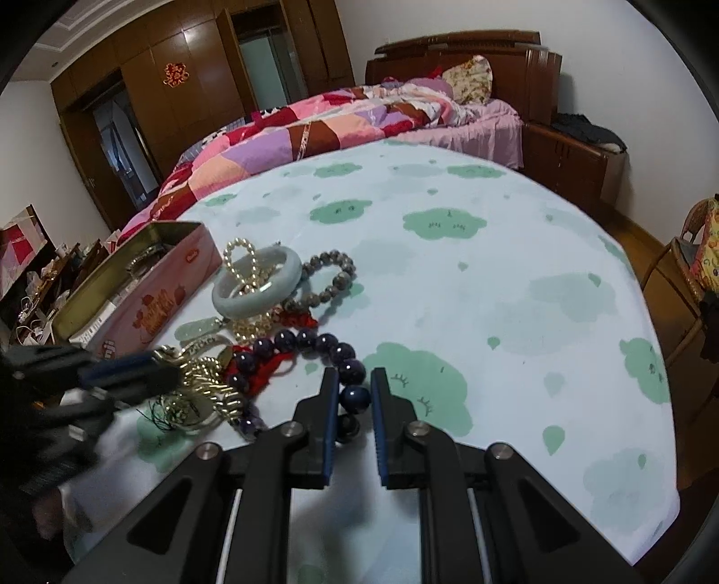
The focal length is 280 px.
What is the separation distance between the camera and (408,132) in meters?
0.994

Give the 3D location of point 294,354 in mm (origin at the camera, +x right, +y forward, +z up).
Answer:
(-34, 164, -29)

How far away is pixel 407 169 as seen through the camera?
1.012 feet

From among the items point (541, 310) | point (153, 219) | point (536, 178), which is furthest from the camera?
point (536, 178)

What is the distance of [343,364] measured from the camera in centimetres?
13.4

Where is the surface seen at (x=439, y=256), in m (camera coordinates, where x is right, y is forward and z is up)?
(0.065, 0.194, 0.037)

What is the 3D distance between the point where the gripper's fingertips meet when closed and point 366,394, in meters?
0.014

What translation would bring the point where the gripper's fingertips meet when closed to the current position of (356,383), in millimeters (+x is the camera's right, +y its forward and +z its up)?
(2, 2, -1)

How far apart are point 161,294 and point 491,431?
0.864 feet

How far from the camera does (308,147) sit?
88.1 cm

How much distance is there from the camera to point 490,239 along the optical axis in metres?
0.191

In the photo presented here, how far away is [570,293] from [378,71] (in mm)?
2939

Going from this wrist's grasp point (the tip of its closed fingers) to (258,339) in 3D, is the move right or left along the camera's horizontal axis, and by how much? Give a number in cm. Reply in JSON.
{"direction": "left", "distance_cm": 5.7}

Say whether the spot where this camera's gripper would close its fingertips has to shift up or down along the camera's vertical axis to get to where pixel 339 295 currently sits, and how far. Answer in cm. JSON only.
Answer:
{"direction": "up", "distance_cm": 4.4}

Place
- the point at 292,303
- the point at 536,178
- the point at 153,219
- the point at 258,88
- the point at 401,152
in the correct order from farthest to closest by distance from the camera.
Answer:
the point at 258,88 → the point at 536,178 → the point at 153,219 → the point at 401,152 → the point at 292,303

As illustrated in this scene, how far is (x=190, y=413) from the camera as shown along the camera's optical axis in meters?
0.139

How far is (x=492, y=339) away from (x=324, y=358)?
96mm

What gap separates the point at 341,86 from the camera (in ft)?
8.852

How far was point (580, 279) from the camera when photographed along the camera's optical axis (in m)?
0.140

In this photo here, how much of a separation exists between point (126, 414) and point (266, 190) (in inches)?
13.29

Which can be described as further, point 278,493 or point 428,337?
point 428,337

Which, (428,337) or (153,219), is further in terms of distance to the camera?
(153,219)

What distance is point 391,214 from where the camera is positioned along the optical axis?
0.246 m

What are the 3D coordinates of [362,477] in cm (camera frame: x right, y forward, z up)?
(0.5, 10.4, -7.5)

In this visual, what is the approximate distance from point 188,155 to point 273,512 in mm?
2084

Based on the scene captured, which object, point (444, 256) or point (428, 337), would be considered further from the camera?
point (444, 256)

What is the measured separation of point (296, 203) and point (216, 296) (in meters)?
0.176
